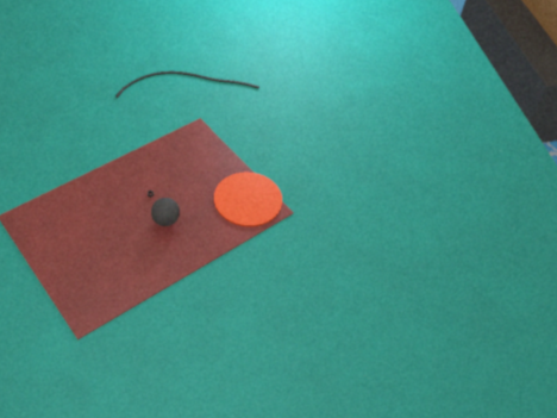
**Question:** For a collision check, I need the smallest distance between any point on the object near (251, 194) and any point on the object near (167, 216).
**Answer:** 2.4 inches

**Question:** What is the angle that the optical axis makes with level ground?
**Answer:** 51°

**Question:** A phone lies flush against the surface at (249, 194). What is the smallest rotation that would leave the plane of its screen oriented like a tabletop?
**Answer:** 0°

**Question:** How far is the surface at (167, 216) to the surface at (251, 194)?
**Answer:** 5.8 inches

